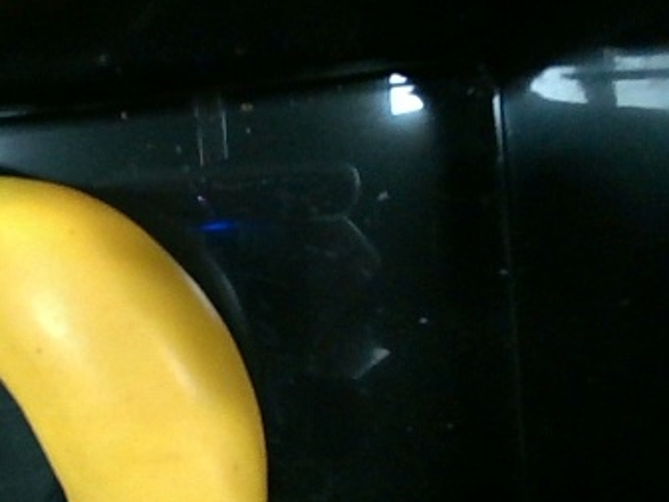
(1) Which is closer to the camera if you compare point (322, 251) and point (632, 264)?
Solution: Point (632, 264) is closest.
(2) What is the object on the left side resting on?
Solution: On a dark, glossy surface
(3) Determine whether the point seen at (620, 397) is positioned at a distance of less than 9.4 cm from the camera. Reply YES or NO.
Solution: NO.
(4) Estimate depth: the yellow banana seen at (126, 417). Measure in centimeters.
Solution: I'd estimate 12.1 cm.
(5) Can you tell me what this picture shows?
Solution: A curved yellow object that looks like a banana lies at the left of a dark, shiny surface with a few bright reflections.
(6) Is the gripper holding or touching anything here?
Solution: No gripper fingers are in view, and nothing can be seen being held.
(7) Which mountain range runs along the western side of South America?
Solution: The Andes run along the western side of South America.
